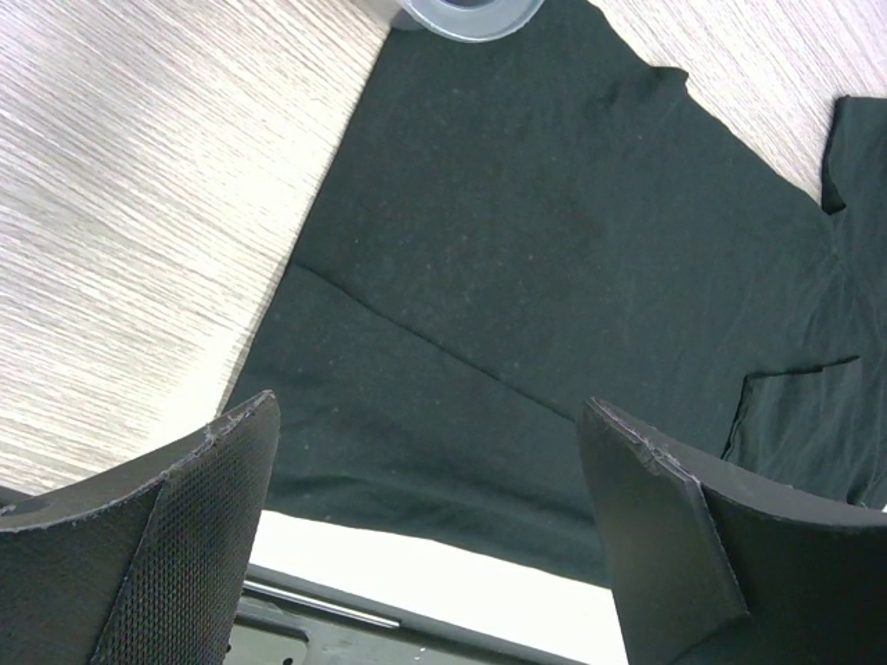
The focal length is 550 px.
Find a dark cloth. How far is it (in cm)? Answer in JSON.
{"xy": [537, 225], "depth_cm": 35.5}
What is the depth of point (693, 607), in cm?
8.3
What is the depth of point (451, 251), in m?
0.333
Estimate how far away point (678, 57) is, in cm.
38.2
